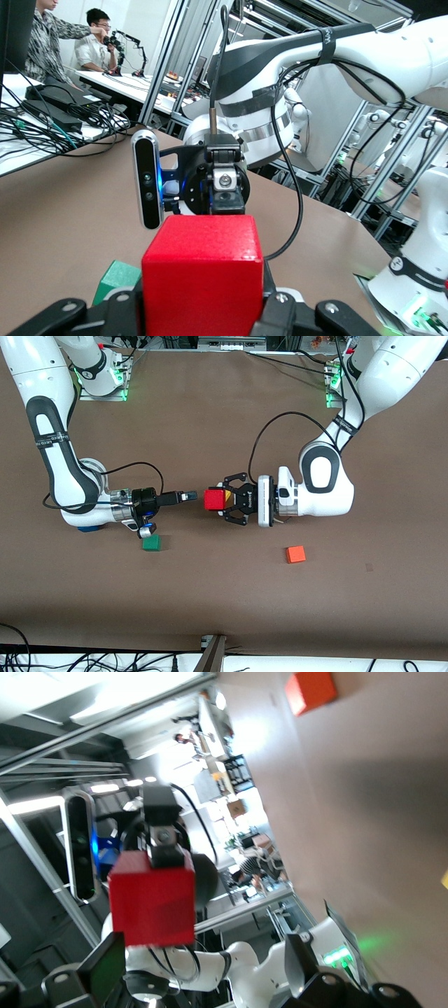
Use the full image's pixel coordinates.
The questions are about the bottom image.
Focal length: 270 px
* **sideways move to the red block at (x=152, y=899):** Left: 4.4 centimetres.
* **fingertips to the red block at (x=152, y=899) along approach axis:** 4.2 centimetres.
